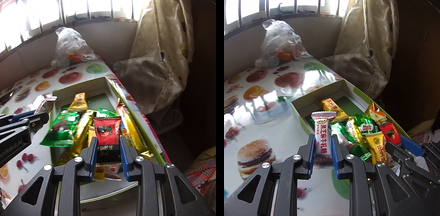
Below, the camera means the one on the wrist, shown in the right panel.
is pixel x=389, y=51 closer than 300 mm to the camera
No.
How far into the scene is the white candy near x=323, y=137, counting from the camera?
Depth: 110 mm.
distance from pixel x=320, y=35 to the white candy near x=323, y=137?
The distance is about 594 mm.
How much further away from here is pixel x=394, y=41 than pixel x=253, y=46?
96 mm, approximately.
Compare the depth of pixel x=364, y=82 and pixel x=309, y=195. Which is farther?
That's pixel x=364, y=82.
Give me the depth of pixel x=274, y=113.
The camera is 202 mm from pixel x=274, y=113.
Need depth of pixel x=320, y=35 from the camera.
Somewhere near 487 mm.
